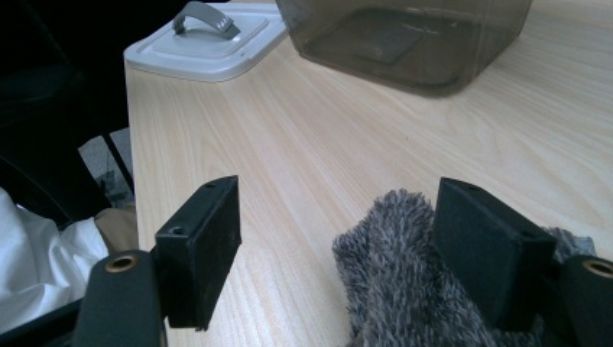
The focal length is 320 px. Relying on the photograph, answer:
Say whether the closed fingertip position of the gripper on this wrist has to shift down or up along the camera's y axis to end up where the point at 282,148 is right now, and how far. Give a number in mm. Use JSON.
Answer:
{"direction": "up", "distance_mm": 27}

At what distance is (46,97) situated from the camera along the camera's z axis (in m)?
0.362

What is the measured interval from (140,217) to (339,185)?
15.6cm

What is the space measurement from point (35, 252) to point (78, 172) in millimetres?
185

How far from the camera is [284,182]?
0.759ft

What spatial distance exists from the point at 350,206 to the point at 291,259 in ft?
0.166

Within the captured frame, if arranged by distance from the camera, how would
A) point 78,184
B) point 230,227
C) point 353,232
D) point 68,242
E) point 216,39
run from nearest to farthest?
1. point 230,227
2. point 353,232
3. point 68,242
4. point 216,39
5. point 78,184

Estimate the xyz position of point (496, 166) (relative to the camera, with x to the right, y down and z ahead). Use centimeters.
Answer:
(11.9, -0.4, 19.5)

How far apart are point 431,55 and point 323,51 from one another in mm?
117

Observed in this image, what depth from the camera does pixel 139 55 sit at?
449 millimetres

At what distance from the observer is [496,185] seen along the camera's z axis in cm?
18.7

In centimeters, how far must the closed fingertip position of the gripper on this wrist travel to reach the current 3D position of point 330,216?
9.2

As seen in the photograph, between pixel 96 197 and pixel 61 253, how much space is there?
200 millimetres

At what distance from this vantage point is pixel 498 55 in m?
0.261

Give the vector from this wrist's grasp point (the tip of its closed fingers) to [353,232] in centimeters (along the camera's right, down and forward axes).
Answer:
(1.4, 2.2, 4.2)

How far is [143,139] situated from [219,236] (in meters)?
0.282

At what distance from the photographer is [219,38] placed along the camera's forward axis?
16.09 inches

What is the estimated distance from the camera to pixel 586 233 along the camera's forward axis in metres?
0.156

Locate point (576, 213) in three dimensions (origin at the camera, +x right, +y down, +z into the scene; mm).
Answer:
(142, 21, 164)

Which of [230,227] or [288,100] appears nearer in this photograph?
[230,227]

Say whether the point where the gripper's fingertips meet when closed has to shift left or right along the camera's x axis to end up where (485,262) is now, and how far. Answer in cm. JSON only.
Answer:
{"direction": "right", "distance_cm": 3.4}

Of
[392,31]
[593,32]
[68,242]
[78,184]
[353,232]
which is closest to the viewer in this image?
[353,232]

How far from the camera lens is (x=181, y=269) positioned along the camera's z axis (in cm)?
6.6

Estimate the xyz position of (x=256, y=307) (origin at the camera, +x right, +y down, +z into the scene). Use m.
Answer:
(-0.028, 0.074, 0.174)

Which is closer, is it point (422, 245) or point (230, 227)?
point (230, 227)

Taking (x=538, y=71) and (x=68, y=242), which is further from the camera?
(x=68, y=242)

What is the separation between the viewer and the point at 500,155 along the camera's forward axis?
20.0 centimetres
